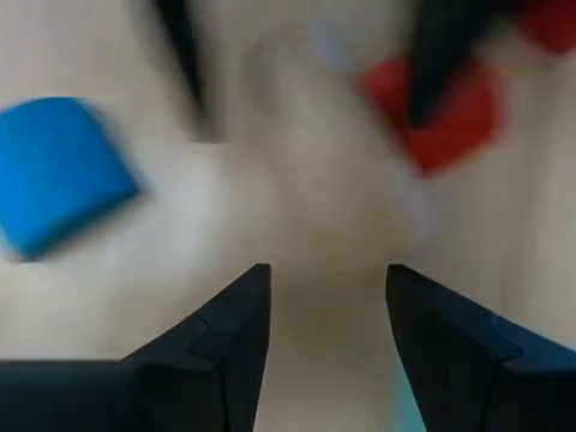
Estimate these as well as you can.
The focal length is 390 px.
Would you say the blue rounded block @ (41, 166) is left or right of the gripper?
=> left
